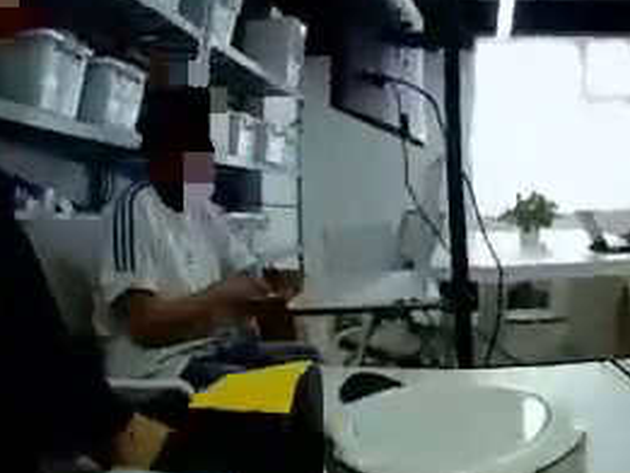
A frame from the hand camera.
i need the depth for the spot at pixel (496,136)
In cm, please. 417.4 centimeters
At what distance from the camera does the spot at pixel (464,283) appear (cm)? 94.7 centimeters
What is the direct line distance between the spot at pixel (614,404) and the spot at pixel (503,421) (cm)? 59.0 centimeters
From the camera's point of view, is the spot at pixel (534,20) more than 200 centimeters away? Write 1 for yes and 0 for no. 1
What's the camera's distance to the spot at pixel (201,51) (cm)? 233.9 centimeters
